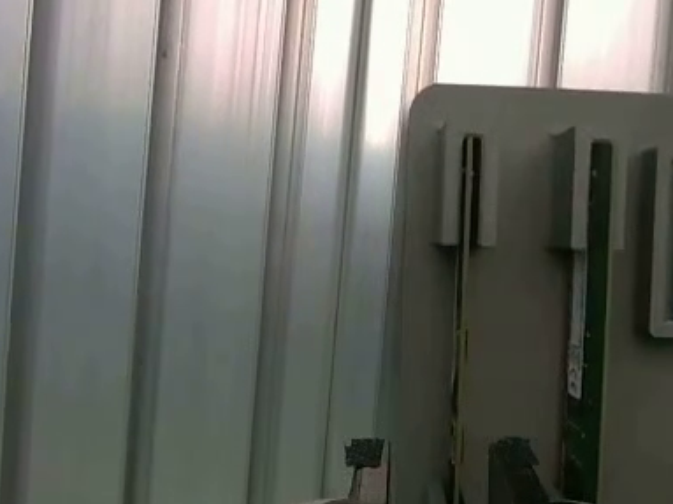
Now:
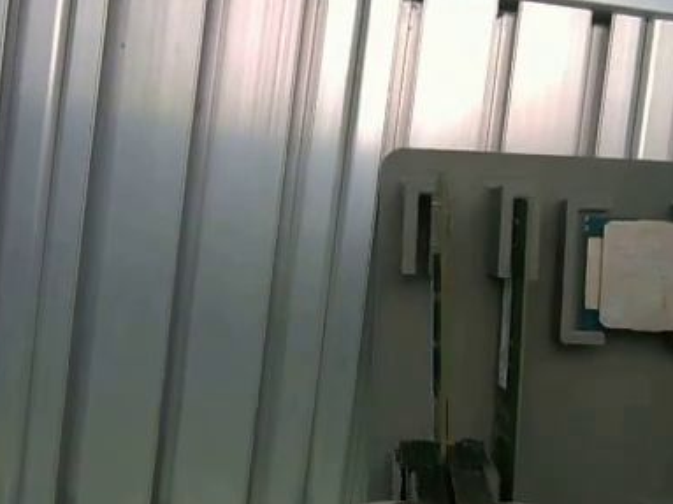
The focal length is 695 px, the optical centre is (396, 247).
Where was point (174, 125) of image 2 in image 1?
[132, 71]
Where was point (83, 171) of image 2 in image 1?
[15, 137]
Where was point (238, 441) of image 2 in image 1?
[229, 482]
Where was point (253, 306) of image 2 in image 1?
[243, 305]
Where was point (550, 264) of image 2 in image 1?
[631, 235]
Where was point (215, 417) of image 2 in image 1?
[198, 451]
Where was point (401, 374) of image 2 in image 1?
[440, 388]
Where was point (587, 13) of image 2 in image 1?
out of view
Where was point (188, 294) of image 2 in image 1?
[158, 292]
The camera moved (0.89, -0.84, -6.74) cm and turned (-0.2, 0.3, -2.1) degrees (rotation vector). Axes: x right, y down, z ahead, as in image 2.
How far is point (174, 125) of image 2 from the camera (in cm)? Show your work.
Match in image 1: (132, 71)
Lens distortion: small
Without the rotation = (132, 71) rotated by (0.2, -0.3, 2.1) degrees = (134, 58)
Parallax in y = 58 - 125 = -67 px
Pixels from centre = 58 - 247 = -189 px
Depth = (focal length × move down - pixels from centre × move ahead) / parallax = (695 × (-0.84) - (-189) × (-6.74)) / (-67) = (-583.8 - 1273.86) / (-67) = -1857.66 / (-67) = 27.7 cm
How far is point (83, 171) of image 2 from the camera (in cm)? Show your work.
Match in image 1: (15, 137)
Lens distortion: small
Without the rotation = (15, 137) rotated by (0.2, -0.3, 2.1) degrees = (14, 120)
Parallax in x = 14 - 83 = -69 px
Pixels from centre = 14 - 396 = -382 px
Depth = (focal length × move right - pixels from centre × move ahead) / parallax = (695 × 0.89 - (-382) × (-6.74)) / (-69) = (618.55 - 2574.68) / (-69) = -1956.13 / (-69) = 28.3 cm
